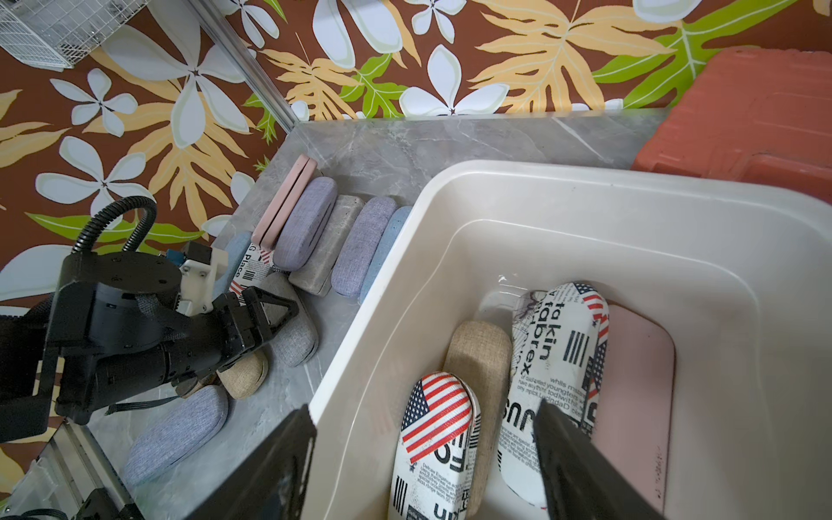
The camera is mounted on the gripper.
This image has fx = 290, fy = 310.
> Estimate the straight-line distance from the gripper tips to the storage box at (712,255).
208 millimetres
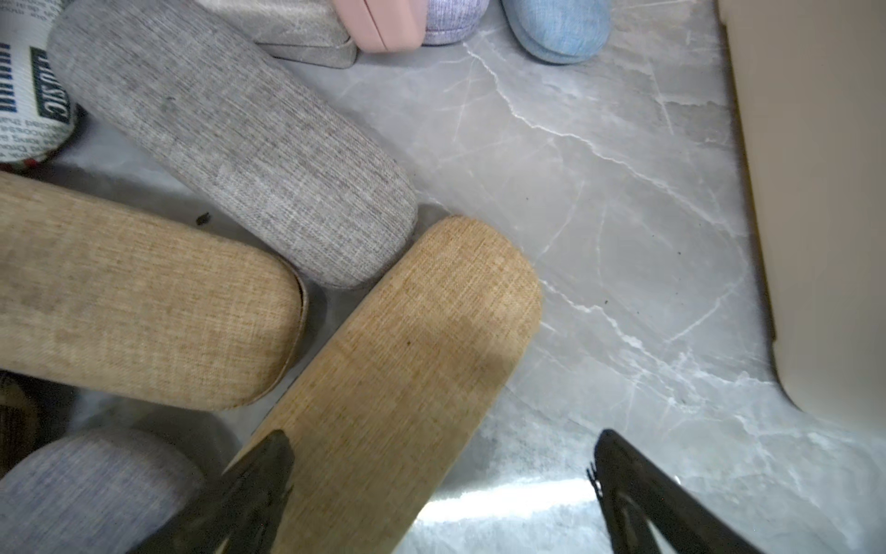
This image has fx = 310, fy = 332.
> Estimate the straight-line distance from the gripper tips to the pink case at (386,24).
144 millimetres
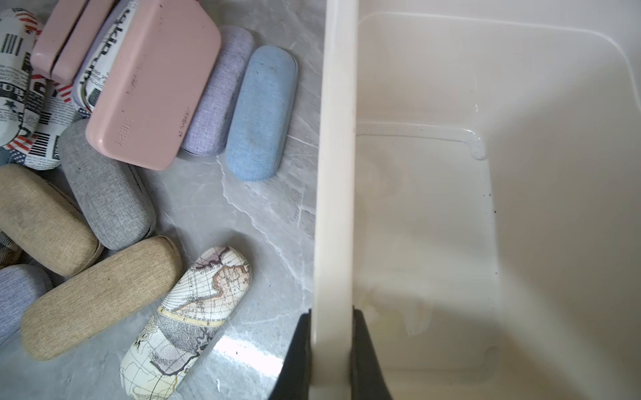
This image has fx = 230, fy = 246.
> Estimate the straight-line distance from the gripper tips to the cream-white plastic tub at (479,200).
250 millimetres
